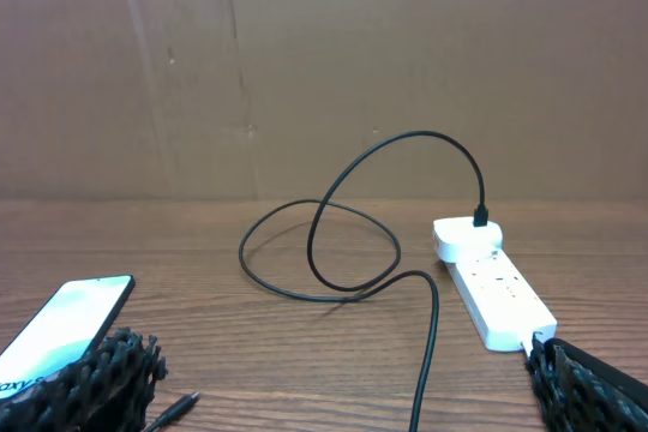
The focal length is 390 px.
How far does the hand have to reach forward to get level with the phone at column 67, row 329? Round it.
21 cm

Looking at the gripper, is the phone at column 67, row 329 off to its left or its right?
left

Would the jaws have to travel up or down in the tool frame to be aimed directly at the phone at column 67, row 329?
down

